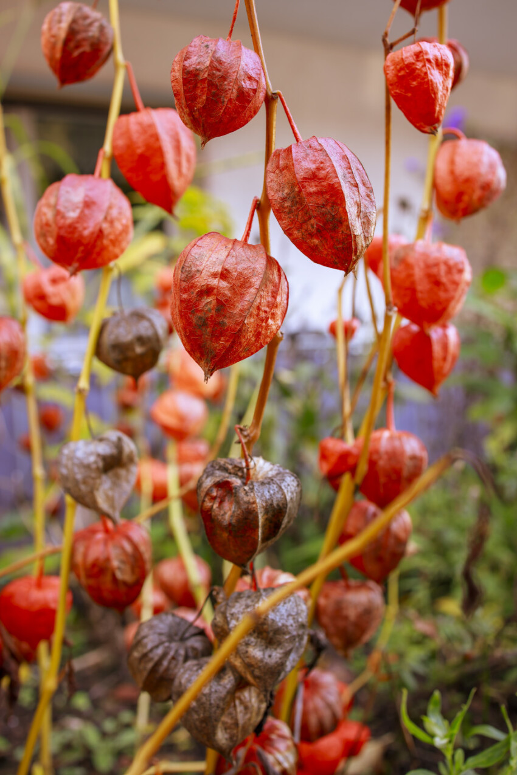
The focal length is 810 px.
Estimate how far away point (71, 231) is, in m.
0.383
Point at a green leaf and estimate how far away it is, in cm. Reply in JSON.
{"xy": [411, 724], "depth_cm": 39.8}
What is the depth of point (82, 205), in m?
0.385
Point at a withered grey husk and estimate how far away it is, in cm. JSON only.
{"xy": [246, 506], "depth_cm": 32.7}
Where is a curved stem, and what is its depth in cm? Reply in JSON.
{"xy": [290, 118], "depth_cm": 32.7}
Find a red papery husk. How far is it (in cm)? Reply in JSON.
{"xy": [226, 300], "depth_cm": 30.1}
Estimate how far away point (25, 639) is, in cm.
46.6
